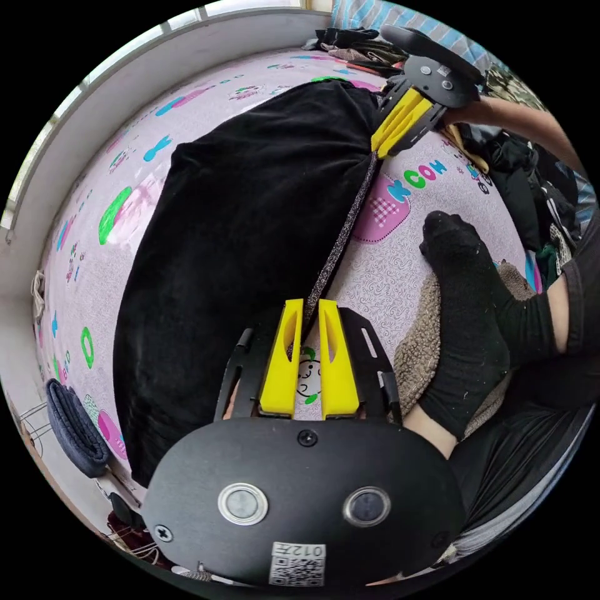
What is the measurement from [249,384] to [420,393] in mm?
174

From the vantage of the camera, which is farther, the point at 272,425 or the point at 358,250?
the point at 358,250

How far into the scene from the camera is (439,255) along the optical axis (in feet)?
0.48

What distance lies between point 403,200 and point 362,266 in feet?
0.43

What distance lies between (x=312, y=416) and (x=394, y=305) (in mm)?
168

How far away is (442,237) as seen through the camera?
0.13m

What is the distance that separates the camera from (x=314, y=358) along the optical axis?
19.6cm

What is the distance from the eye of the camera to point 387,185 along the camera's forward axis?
211 mm

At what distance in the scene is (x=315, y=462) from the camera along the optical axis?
0.133 feet

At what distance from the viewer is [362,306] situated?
0.20m

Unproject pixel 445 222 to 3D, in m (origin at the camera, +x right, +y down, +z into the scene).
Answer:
(0.136, -0.079, 0.123)

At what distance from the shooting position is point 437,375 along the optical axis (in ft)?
0.50

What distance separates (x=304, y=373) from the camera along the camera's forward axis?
0.20 metres

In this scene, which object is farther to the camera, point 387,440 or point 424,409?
point 424,409

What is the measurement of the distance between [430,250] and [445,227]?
0.04m

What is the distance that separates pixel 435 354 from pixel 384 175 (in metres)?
0.26

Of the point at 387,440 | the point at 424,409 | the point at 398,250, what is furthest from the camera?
the point at 398,250

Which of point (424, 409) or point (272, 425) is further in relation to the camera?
point (424, 409)

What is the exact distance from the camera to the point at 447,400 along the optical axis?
0.13 meters

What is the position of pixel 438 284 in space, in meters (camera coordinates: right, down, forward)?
(0.167, -0.026, 0.178)

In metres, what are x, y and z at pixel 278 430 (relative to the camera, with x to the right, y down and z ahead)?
(-0.008, 0.041, 0.049)

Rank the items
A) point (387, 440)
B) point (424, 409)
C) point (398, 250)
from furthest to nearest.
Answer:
point (398, 250), point (424, 409), point (387, 440)

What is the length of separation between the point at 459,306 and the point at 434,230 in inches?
3.18
